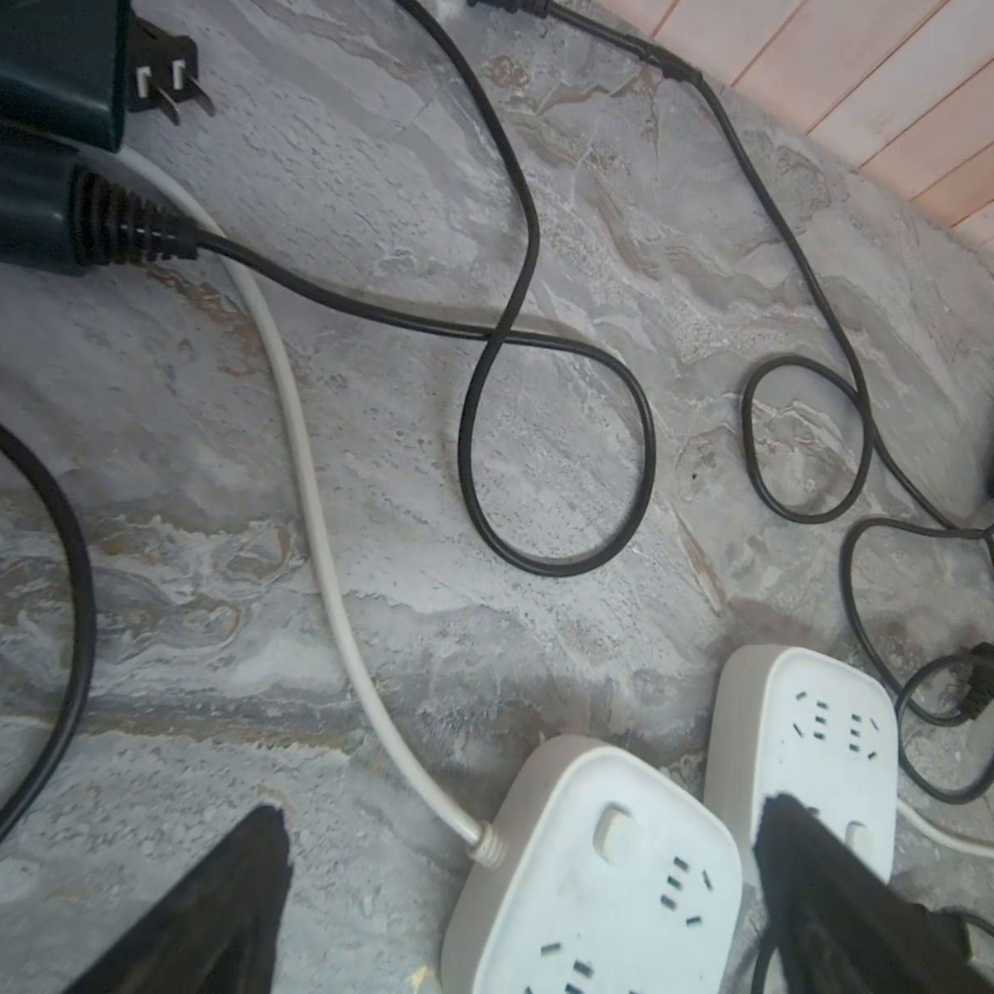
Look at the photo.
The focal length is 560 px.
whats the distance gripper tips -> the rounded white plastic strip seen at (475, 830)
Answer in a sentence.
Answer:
Measured from the fingertips, the rounded white plastic strip seen at (475, 830) is 10 cm away.
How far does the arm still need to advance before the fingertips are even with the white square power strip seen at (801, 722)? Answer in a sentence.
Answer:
The forward distance from the fingertips along the gripper's axis to the white square power strip seen at (801, 722) is 11 cm.
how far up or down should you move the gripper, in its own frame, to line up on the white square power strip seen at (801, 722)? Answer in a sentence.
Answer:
In the gripper's own frame, the vertical correction needed to align with the white square power strip seen at (801, 722) is 10 cm down.
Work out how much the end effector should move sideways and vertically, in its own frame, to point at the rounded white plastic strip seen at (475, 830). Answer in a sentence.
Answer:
The in-plane displacement from the gripper axis to the rounded white plastic strip seen at (475, 830) amounts to 2 cm left and 8 cm down.
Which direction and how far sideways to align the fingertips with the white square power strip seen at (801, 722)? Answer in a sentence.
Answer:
The off-center distance of the white square power strip seen at (801, 722) from the gripper centerline is 12 cm right.
